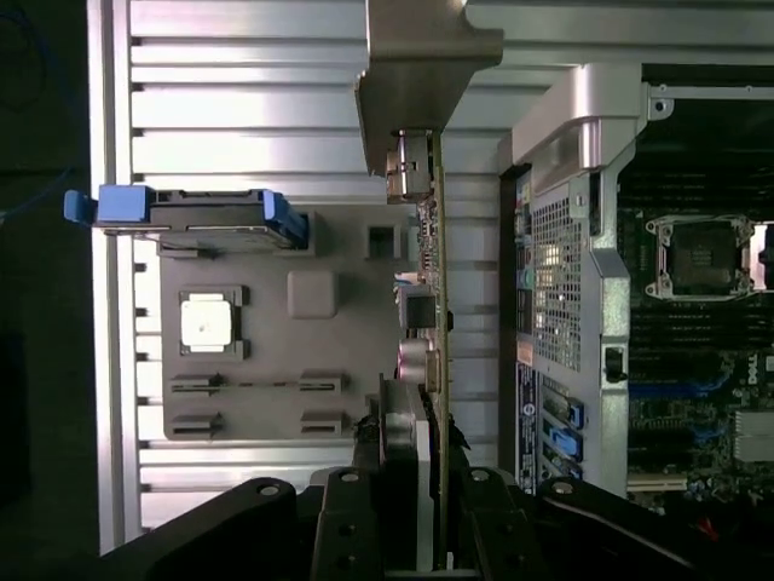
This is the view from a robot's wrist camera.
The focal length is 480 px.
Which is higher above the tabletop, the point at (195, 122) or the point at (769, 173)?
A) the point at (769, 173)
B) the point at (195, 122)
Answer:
A
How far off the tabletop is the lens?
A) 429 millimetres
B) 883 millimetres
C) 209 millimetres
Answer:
A
